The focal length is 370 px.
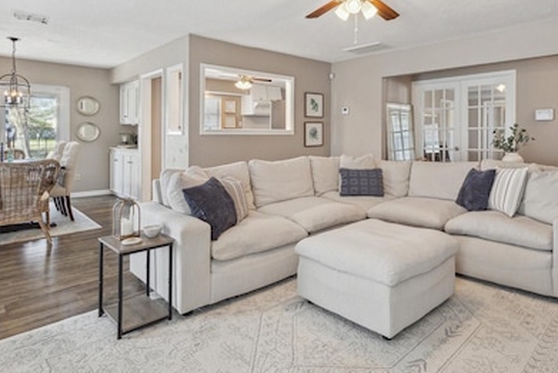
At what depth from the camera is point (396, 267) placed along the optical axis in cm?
220

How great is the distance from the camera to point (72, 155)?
5600mm

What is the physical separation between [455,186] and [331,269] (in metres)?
2.06

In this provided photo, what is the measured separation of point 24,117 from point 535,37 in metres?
8.09

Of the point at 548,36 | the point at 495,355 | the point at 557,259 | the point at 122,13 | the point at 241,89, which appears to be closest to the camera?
the point at 495,355

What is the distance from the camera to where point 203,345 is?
2437 mm

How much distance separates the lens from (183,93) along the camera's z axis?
4762 millimetres

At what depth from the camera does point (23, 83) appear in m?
7.01

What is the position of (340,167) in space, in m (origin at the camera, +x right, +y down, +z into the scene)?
(0.80, -0.25, 4.58)

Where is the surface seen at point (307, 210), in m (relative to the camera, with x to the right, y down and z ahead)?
(0.31, 0.22, 3.61)

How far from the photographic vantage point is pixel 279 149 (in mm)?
5639

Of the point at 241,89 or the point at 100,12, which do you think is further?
the point at 241,89

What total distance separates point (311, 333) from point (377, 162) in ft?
8.84

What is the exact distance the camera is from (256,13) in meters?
3.67

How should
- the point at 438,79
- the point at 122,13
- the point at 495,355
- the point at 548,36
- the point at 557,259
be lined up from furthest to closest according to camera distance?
the point at 438,79
the point at 122,13
the point at 548,36
the point at 557,259
the point at 495,355

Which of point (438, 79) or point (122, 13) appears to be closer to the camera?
point (122, 13)

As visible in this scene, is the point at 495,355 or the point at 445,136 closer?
the point at 495,355

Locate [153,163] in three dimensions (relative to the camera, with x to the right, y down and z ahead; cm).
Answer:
(-201, -43, 667)

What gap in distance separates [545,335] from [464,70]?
4.01 meters

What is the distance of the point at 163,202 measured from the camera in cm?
342

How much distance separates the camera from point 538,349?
2.04 m

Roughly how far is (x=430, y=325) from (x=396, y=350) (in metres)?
0.39

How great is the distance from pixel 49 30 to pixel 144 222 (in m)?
3.26
